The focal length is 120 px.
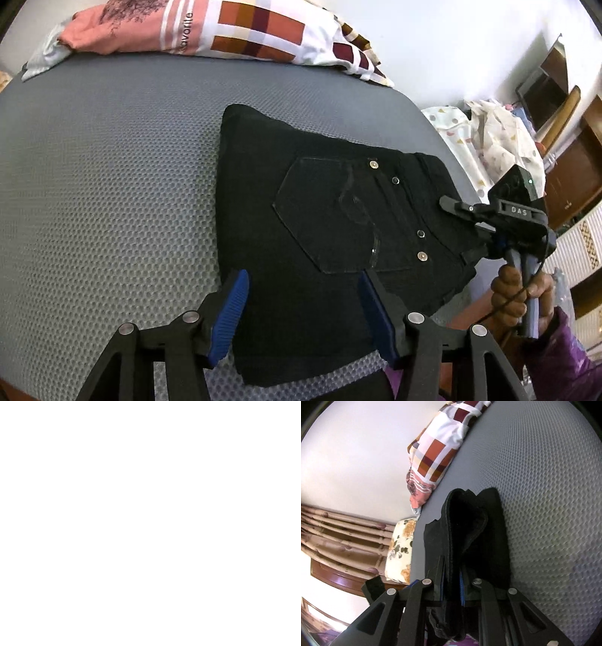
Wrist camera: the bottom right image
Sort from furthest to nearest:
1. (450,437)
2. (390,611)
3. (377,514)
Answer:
(377,514) → (450,437) → (390,611)

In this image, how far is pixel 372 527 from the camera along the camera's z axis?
1.058 metres

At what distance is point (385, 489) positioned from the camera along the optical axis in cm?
71.3

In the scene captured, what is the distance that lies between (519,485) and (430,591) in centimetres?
14.7

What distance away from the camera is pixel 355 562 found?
0.837m

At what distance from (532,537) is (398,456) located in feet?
2.244

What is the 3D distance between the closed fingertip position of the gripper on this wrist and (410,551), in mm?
801

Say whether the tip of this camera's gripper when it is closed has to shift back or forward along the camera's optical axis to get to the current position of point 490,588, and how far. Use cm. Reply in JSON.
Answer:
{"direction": "back", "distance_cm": 5.9}

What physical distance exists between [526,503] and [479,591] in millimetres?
103

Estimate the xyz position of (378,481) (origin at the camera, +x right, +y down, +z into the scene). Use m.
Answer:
(-0.514, -0.333, 0.638)

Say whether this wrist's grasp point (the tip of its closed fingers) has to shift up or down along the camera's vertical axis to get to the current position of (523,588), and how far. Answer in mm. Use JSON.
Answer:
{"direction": "down", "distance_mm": 22}

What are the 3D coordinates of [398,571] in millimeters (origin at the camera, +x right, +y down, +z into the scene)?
(-428, 338, 824)

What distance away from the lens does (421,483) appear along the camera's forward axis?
475mm

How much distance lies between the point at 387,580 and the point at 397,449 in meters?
1.060

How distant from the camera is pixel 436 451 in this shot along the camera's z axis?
339mm

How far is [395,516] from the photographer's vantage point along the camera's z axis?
3.379ft

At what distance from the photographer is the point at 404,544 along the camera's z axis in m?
0.899

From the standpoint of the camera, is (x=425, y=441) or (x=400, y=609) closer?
(x=400, y=609)

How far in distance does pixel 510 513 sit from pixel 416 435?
1.859 feet

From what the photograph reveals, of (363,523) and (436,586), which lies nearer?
(436,586)

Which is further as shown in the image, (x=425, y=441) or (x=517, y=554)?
(x=425, y=441)

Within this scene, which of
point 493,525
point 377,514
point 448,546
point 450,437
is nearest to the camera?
point 448,546

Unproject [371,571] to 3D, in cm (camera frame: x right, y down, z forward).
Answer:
(-82.4, 43.0, 91.8)

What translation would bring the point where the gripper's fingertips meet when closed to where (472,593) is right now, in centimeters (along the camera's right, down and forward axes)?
(1.3, 0.8, -5.9)

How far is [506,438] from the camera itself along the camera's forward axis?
140 mm

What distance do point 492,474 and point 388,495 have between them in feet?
2.727

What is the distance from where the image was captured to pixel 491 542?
13.3 cm
